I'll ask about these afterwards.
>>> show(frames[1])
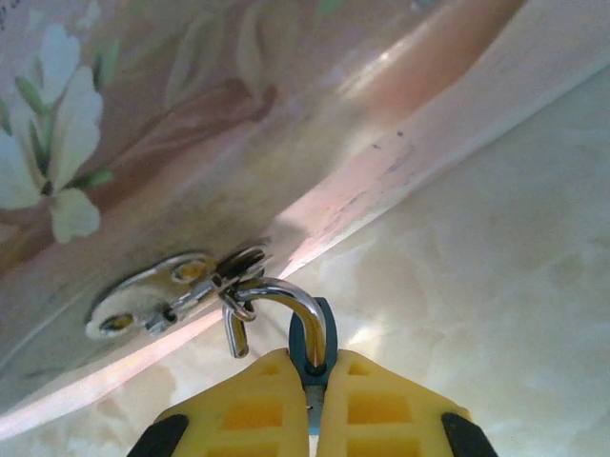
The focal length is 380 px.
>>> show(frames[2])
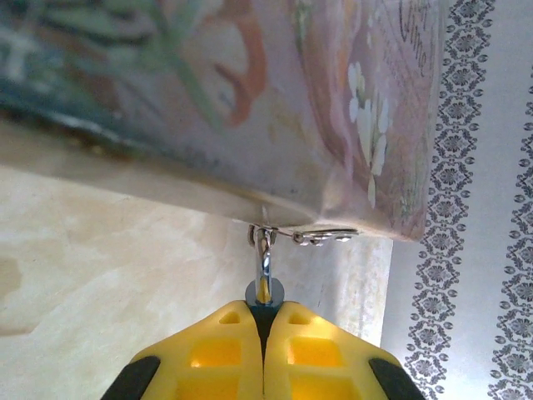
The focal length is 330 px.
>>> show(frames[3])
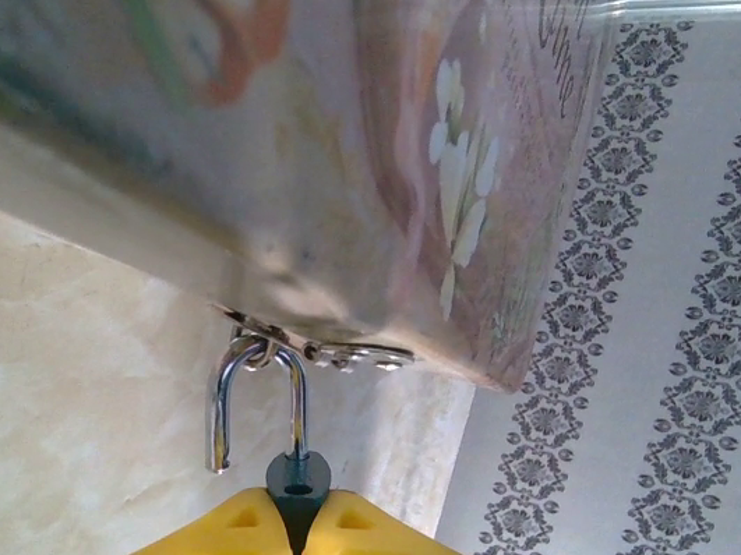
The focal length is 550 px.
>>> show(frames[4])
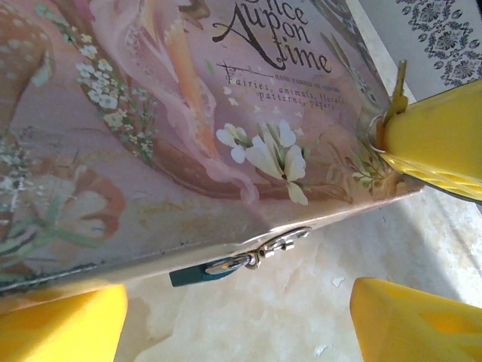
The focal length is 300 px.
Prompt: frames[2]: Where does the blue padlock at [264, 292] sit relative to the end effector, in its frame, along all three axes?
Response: right 0.0 cm, up 1.0 cm and forward 0.1 cm

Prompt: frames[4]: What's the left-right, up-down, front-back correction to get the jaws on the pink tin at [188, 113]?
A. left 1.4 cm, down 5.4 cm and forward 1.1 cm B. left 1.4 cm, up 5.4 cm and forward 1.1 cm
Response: B

